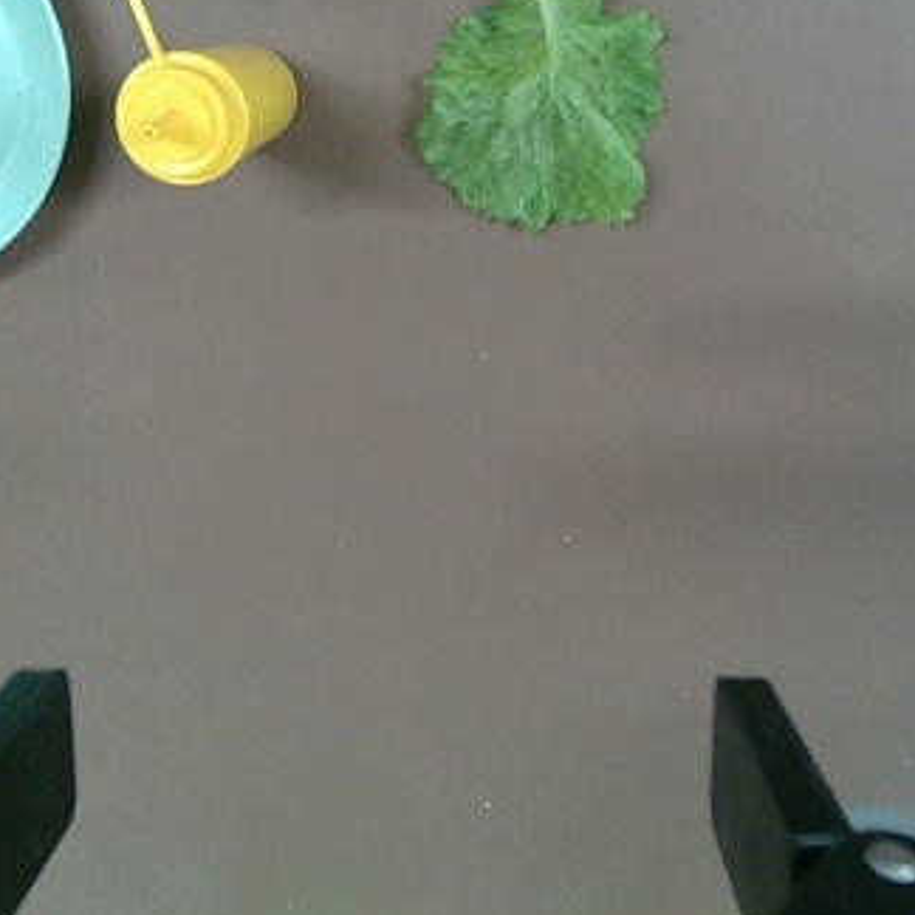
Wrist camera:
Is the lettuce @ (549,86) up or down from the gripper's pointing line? up
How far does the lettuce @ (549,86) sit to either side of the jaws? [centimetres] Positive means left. -4.8
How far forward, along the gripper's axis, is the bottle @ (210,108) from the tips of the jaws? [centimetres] 22.8
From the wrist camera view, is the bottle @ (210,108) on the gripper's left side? Yes.
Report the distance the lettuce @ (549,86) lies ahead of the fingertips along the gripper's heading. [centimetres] 35.5
